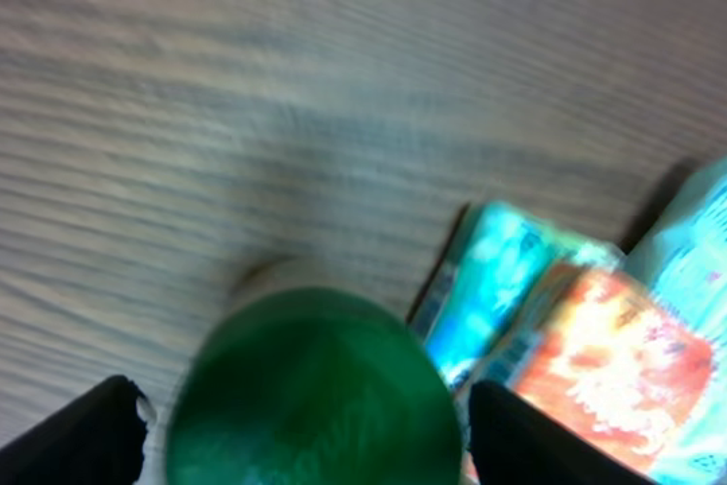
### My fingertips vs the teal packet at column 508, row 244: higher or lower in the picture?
lower

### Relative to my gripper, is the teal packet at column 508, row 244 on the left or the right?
right

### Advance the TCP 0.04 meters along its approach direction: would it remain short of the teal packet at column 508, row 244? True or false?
true

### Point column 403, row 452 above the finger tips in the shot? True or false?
false

